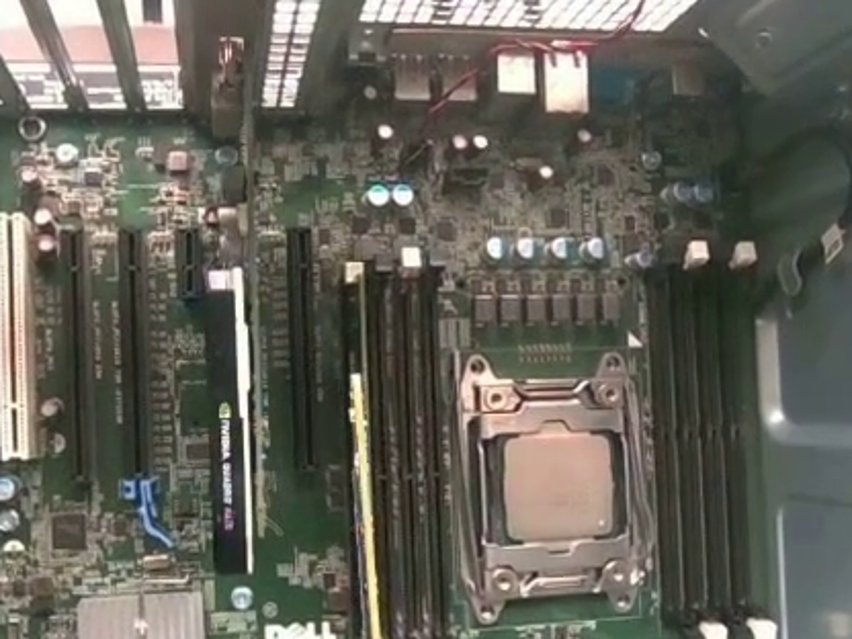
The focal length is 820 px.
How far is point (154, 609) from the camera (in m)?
0.288
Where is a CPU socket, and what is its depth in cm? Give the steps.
Pixel: (549, 504)
Opposite edges: (540, 380), (557, 594)
Apparent size = sqrt((557 - 540)^2 + (594 - 380)^2) = 215 px
True size: about 8.3 cm
Distance from the camera = focal length * true size / apparent size = 820 * 8.3 / 215 = 31.7 cm
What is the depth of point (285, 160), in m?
0.308
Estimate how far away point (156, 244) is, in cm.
30.0
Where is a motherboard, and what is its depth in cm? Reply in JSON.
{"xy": [158, 300], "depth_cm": 29.9}
